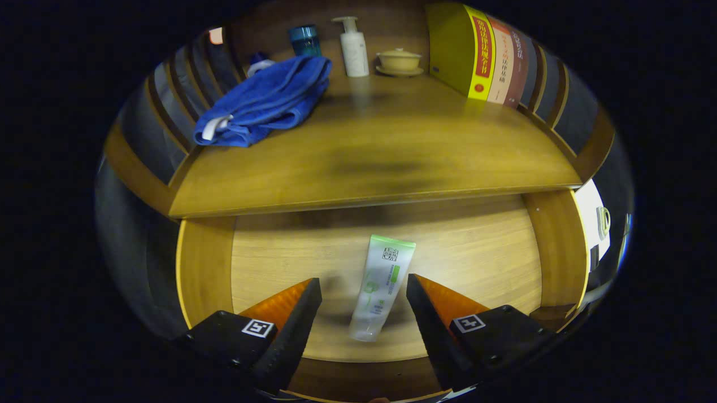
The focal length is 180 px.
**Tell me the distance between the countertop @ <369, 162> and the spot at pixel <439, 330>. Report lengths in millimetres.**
119

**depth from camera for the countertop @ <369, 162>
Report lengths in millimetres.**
113

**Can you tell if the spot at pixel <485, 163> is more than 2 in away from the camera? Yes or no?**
Yes

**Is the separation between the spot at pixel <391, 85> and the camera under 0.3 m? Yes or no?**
Yes

